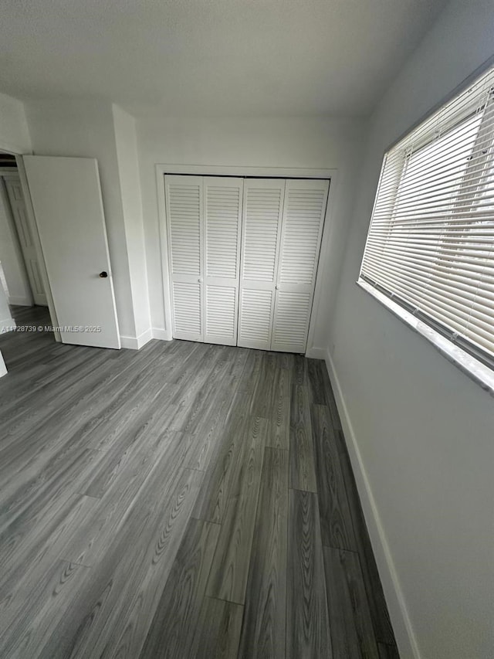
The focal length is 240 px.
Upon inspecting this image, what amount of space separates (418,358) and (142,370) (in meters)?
2.43

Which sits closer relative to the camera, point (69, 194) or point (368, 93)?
point (368, 93)

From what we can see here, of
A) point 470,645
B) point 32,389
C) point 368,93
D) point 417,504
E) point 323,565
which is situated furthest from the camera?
point 32,389

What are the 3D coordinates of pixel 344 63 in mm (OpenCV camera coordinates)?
(629, -1710, 1567)

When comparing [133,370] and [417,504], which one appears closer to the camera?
[417,504]

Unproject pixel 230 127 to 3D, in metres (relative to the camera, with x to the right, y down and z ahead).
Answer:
(-0.16, -1.97, 2.38)

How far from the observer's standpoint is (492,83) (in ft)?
2.72

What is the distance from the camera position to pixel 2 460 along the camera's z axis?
153 centimetres

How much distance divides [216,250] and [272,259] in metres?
0.64

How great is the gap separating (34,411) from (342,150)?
3.50 m

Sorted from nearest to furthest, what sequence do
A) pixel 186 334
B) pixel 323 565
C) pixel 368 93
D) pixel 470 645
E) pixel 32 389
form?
pixel 470 645 < pixel 323 565 < pixel 368 93 < pixel 32 389 < pixel 186 334

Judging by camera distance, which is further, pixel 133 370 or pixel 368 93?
pixel 133 370

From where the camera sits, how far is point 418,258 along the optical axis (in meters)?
1.15

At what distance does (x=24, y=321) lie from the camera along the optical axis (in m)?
3.64

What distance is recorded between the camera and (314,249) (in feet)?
8.57

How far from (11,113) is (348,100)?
9.94 ft

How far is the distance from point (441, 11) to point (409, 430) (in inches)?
76.7

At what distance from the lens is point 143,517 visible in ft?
4.14

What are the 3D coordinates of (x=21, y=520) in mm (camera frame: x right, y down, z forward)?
(-1136, 963, 1229)

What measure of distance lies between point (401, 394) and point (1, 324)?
4.53 meters

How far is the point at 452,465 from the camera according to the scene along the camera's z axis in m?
0.76

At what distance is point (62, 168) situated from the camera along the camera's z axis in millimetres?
2395

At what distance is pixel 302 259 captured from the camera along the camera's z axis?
2660 millimetres
